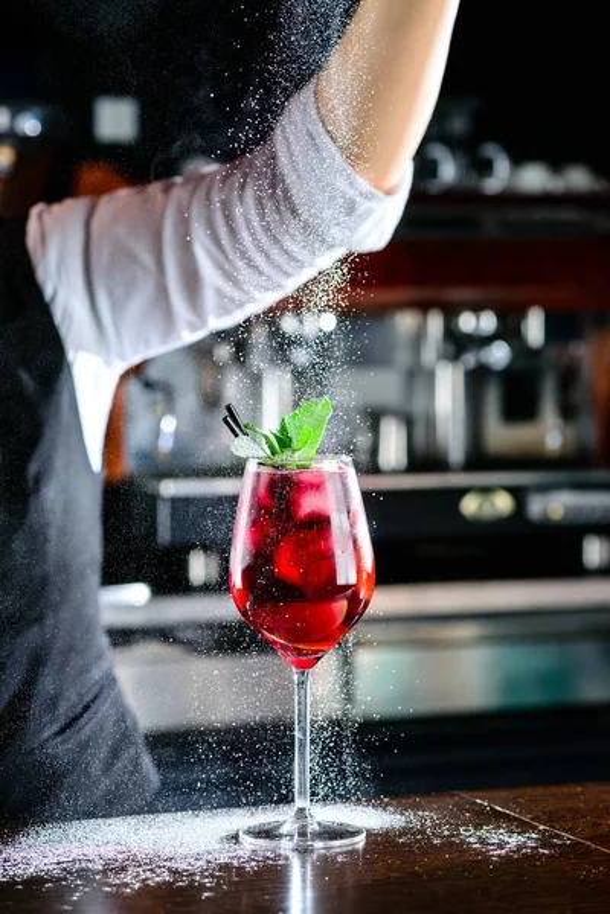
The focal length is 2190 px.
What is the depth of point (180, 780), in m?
1.511
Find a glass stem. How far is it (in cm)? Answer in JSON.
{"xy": [301, 744], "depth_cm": 125.2}
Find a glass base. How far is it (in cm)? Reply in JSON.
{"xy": [302, 835], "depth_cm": 123.3}
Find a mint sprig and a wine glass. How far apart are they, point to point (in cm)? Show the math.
Mint sprig: at (287, 437), depth ≈ 126.7 cm
Wine glass: at (302, 599), depth ≈ 123.9 cm
Difference across the image ≈ 9.2 cm
Depth difference = 126.7 - 123.9 = 2.8 cm
Total distance = √(difference across the image² + depth difference²) = √(9.2² + 2.8²) = 9.6 cm
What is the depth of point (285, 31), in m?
1.550
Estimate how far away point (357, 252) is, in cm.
155.7
